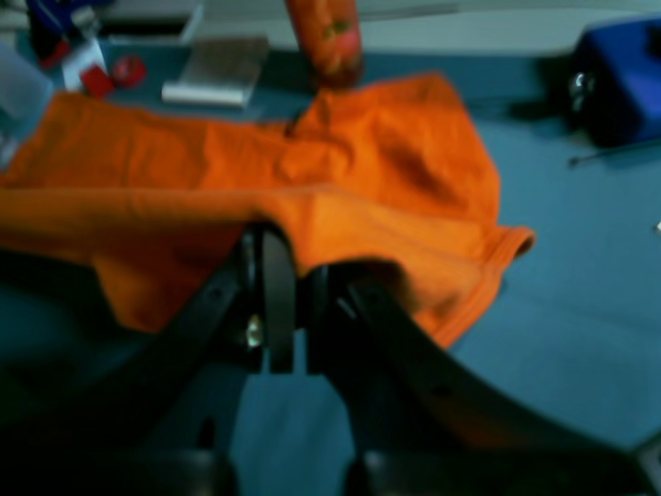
Input: How far is the surface at column 268, row 122 located from the surface at column 478, row 43? Report lengths in centimeters. No need to be exact.
Output: around 22 cm
Input: Tell me the distance between the camera and the surface at column 573, row 202. Report lengths in centimeters. No need to be exact.
Output: around 30 cm
Input: hey which is further back, the surface at column 49, row 355 or the surface at column 595, row 386
Output: the surface at column 49, row 355
Input: How far is the surface at column 639, row 368 from me, looking through this camera? Report lengths in centimeters. No need to be exact.
Output: around 25 cm
Input: In this picture, how far from the camera is the surface at column 268, row 122? Report lengths in centimeters. No need to be exact.
Output: around 39 cm
Input: how far apart the surface at column 595, row 386 and the surface at column 639, row 368
Report lengths in centimeters. No need to be exact.
Output: around 3 cm
Input: the depth at the surface at column 192, row 94? Report lengths in centimeters. No need to be exact.
Output: around 42 cm
